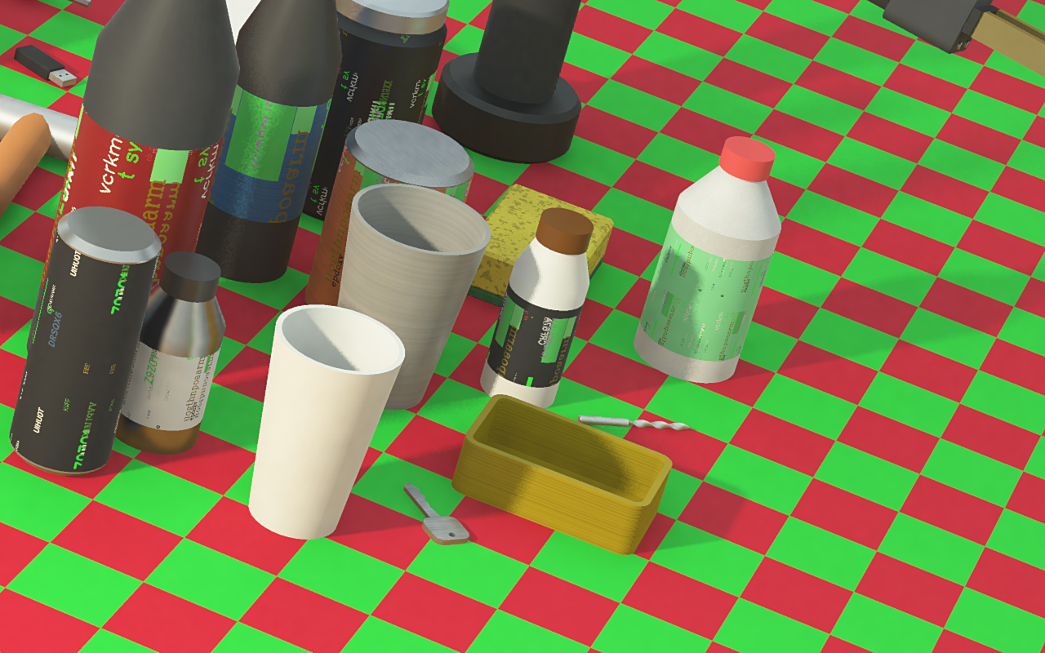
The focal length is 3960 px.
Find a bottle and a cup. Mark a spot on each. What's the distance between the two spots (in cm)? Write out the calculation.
Bottle: at (174, 357), depth ≈ 204.8 cm
Cup: at (319, 415), depth ≈ 199.6 cm
Gap in the image plane ≈ 8.3 cm
Depth gap = 204.8 - 199.6 = 5.2 cm
Straight-line distance = √(gap in the image plane² + depth gap²) = √(8.3² + 5.2²) = 9.8 cm
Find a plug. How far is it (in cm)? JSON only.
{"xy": [43, 65], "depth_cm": 242.3}
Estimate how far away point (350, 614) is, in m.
1.990
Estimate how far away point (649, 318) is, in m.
2.302
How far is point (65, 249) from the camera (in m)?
1.976
